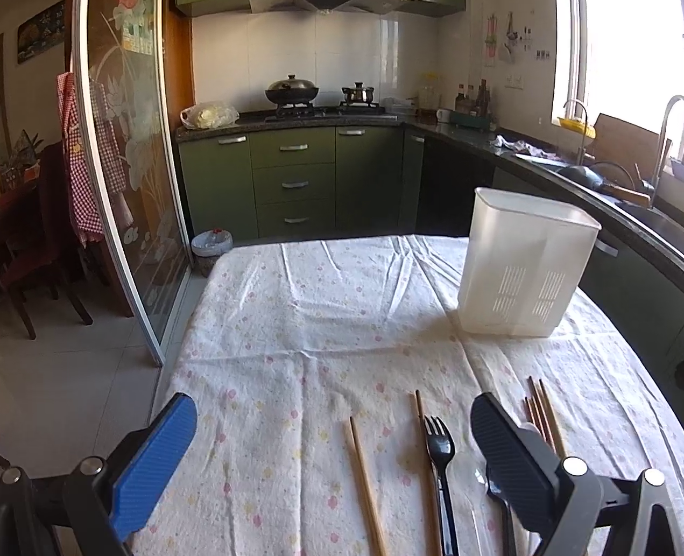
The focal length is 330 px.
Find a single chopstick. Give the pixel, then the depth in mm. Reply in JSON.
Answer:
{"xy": [432, 525], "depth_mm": 188}

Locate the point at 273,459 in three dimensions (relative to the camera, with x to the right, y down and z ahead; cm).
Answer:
(-5.5, 14.6, 23.5)

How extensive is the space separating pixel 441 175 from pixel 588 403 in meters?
1.328

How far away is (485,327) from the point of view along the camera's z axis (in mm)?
361

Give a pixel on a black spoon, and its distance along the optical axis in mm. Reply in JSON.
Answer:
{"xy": [508, 537], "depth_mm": 168}

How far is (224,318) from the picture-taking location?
1.274 feet

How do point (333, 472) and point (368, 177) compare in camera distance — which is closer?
point (333, 472)

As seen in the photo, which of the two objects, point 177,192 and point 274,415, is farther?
point 177,192

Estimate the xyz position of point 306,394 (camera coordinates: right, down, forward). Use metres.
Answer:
(-0.033, 0.109, 0.297)

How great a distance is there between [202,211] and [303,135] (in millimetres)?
732

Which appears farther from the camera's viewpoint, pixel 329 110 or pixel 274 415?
pixel 329 110

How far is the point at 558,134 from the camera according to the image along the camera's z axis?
1243mm

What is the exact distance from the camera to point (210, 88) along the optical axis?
1867 mm

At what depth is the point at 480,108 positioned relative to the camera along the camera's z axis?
164.8 cm

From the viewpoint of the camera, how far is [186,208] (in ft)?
6.177

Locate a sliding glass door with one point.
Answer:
[121,166]

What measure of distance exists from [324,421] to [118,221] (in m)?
1.079

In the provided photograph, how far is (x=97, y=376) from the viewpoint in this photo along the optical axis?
3.701 ft

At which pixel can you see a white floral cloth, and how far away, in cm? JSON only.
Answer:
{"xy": [325, 328], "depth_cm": 37.7}

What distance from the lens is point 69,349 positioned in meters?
1.247

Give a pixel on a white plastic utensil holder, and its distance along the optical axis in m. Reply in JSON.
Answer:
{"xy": [524, 268], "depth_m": 0.311}

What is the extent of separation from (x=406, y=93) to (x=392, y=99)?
14.4 cm
